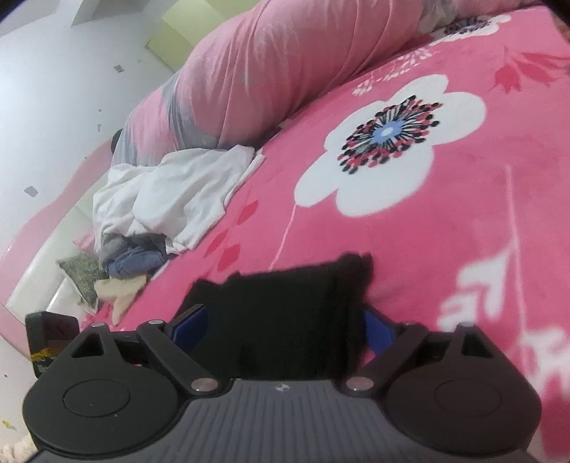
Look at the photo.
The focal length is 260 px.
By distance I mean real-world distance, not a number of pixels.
est. distance the spot at pixel (107, 52) to the spot at pixel (396, 29)	87.5 in
viewer distance to the spot at pixel (306, 297)	6.1 in
the spot at pixel (396, 29) range from camera	14.2 in
